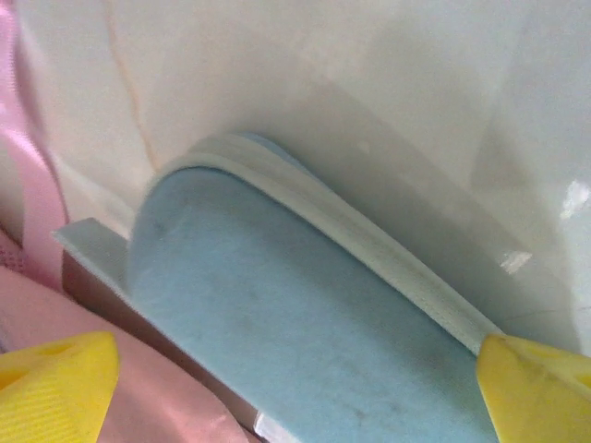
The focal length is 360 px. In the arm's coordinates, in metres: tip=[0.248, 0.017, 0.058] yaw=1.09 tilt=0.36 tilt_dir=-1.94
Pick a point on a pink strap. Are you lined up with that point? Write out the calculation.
Pink strap: at (46, 216)
Going straight down, the gripper lands at: (308, 332)
Gap right in the image ≈ -0.155 m
Gap up in the image ≈ -0.013 m, after correcting for the viewing angle (in raw pixels, the point is above the landing spot)
Image right, in the arm's axes = (cos(yaw), sin(yaw)) = (cos(1.09), sin(1.09)) = (0.462, 0.887)
Image up, in the arm's axes = (-sin(yaw), cos(yaw)) = (-0.887, 0.462)
Move = gap right × image right + gap up × image up = -0.155 × (0.462, 0.887) + (-0.013) × (-0.887, 0.462) = (-0.060, -0.143) m
Target = tip + move = (0.248, 0.017) + (-0.060, -0.143) = (0.188, -0.126) m
Length of the move = √((-0.060)² + (-0.143)²) = 0.155 m
Lined up (within 0.02 m)? 0.155 ≥ 0.02, so no
